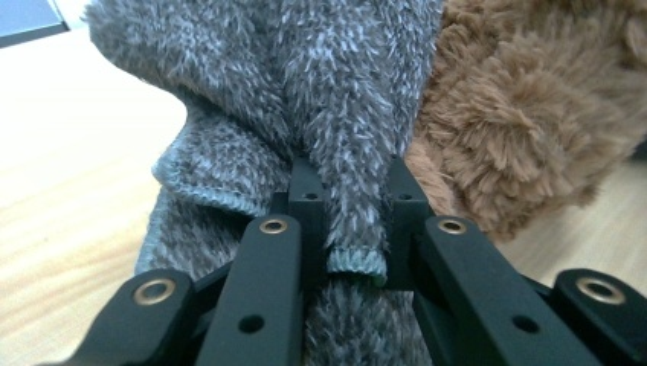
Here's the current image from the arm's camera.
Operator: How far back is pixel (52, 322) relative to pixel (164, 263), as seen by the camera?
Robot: about 2.6 inches
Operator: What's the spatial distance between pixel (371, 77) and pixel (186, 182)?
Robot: about 2.4 inches
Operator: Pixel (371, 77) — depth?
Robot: about 3.8 inches
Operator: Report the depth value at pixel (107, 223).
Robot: about 8.2 inches
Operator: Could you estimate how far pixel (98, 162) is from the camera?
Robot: about 9.3 inches
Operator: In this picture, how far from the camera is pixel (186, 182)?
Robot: about 3.8 inches
